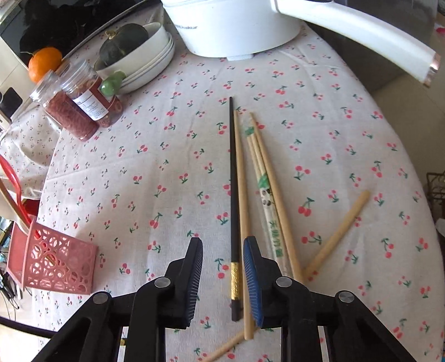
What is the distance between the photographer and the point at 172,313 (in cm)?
6.1

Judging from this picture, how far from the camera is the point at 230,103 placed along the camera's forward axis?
0.805ft

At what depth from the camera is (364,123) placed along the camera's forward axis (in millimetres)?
186

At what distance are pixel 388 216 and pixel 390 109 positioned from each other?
576mm

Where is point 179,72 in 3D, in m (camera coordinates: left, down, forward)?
(0.076, -0.197, 0.310)

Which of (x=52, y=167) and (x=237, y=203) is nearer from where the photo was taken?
(x=237, y=203)

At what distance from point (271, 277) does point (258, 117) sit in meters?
0.191

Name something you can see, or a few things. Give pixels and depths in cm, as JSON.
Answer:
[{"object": "white electric pot", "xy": [237, 30], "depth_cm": 22.7}, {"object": "pale wooden chopstick", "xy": [242, 194], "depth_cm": 19.0}, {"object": "black chopstick", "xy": [234, 206], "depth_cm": 19.0}]

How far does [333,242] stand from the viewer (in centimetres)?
15.1

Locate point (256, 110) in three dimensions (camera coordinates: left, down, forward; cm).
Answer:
(-4.0, -9.2, 23.3)

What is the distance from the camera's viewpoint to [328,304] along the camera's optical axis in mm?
61

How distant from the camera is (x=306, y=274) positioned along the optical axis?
147mm

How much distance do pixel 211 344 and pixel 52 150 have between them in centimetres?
69.0

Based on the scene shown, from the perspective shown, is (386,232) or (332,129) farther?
(332,129)

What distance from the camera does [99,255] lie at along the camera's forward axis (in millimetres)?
213

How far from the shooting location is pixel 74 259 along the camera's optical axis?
7.08 inches

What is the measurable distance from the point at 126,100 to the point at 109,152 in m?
0.116

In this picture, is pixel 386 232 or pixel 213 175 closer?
pixel 386 232
